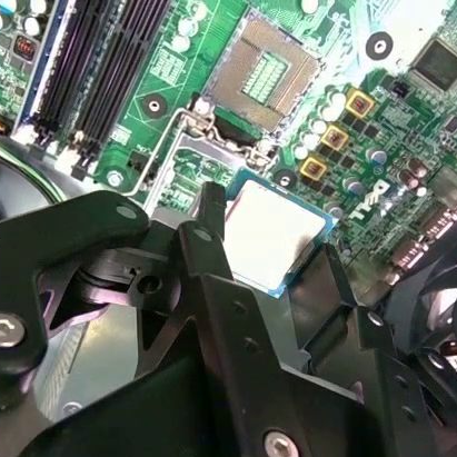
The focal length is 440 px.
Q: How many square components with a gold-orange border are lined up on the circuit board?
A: Three
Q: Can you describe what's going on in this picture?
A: A black gripper holds a flat, silvery square computer chip over a green circuit board that has an open socket and a metal lever frame.
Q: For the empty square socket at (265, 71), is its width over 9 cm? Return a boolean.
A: false
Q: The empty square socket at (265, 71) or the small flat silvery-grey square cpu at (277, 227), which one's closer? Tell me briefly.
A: Pretty sure it's the small flat silvery-grey square cpu.
